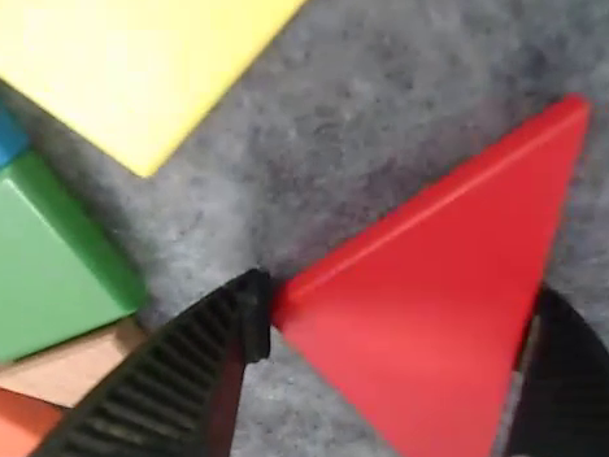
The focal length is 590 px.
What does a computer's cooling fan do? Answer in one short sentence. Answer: It moves air to carry heat away from the computer's parts.
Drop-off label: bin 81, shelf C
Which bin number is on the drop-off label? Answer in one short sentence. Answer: The label says bin 81.
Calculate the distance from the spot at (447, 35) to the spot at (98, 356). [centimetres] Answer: Approximately 8.9 cm.
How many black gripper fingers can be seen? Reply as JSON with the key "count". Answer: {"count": 2}
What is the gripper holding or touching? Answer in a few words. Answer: A red triangular piece
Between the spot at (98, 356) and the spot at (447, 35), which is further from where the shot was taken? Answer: The spot at (98, 356).
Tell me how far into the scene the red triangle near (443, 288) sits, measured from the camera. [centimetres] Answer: Approximately 10.8 cm.
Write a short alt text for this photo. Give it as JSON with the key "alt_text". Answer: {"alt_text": "A black gripper around a red triangular piece on a grey speckled surface, with yellow, green and other coloured pieces nearby."}
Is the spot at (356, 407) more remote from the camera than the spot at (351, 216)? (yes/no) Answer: Yes.
